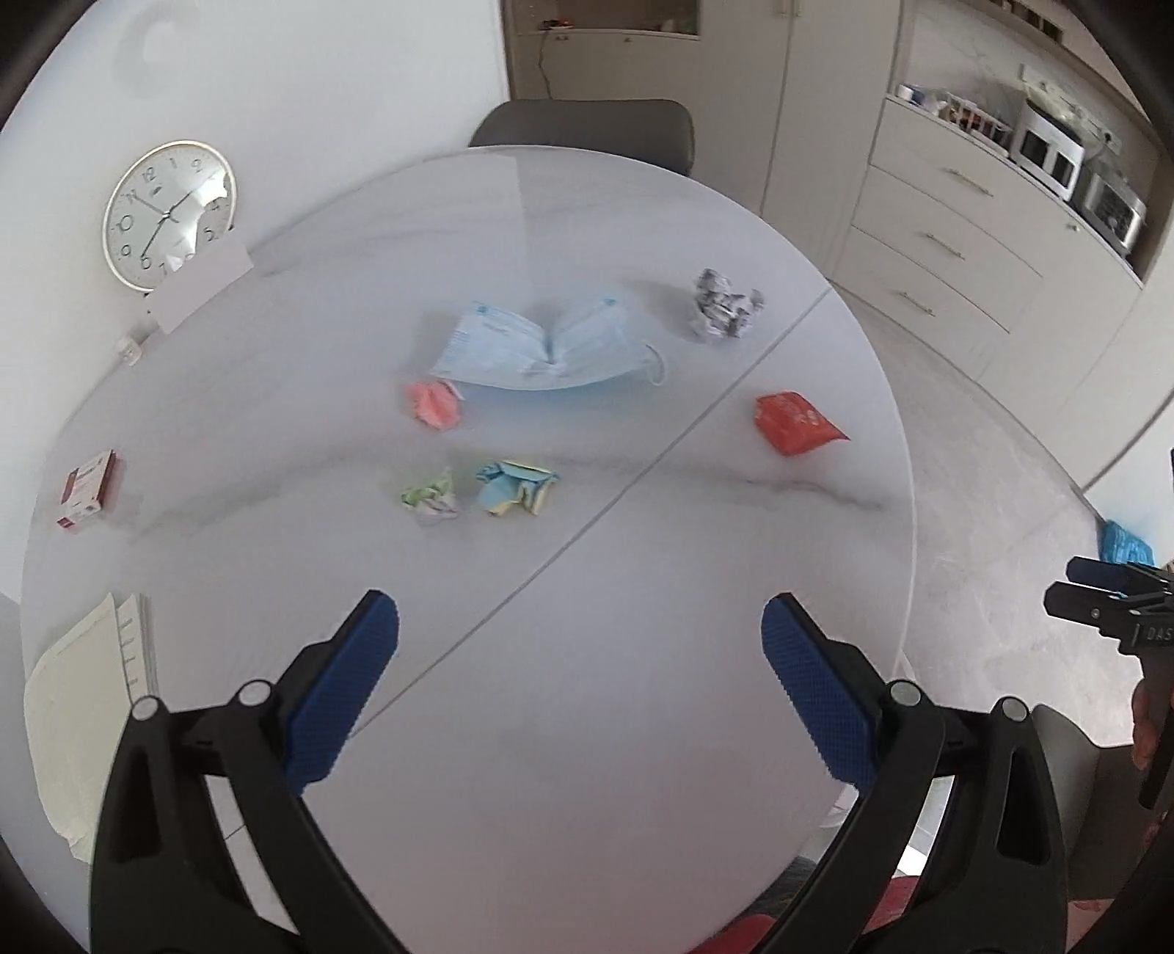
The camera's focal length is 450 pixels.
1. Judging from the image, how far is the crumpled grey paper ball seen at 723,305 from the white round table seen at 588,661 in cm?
30.2
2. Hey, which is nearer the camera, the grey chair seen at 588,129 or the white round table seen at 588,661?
white round table
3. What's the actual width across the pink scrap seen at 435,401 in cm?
4.0
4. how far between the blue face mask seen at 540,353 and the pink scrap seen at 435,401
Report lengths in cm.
9.4
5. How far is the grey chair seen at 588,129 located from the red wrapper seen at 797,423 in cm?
78.3
